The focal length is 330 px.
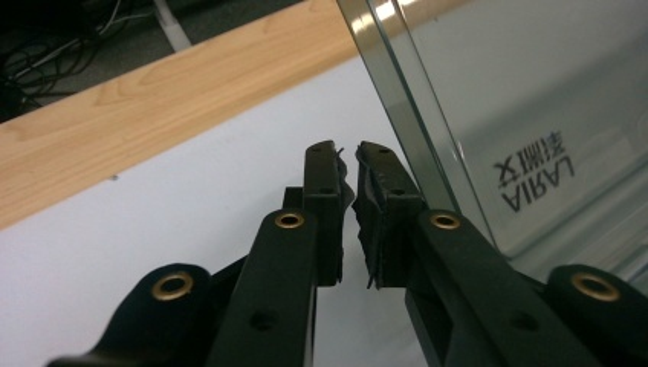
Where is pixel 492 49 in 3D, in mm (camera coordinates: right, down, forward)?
(93, -72, 178)

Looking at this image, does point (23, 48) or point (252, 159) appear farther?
point (23, 48)

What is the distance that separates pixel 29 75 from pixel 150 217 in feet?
5.110

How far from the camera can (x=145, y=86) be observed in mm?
215

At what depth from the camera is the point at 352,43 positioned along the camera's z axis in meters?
0.231

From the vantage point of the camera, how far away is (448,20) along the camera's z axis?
19.1cm

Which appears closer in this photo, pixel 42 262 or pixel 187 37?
pixel 42 262

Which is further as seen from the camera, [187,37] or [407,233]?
[187,37]

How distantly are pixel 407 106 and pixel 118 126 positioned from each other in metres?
0.168

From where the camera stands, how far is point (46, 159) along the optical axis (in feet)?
0.608

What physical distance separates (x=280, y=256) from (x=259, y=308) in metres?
0.013

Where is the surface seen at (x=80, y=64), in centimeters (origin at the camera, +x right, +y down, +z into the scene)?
(-93.3, -45.4, 126.4)

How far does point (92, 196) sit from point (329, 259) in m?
0.125

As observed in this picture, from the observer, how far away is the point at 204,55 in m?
0.229

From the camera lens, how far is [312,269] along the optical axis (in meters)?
0.062

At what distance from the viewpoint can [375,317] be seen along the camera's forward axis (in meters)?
0.116

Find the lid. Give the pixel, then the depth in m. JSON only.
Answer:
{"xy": [518, 98], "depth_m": 0.161}

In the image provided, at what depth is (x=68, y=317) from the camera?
0.393 feet
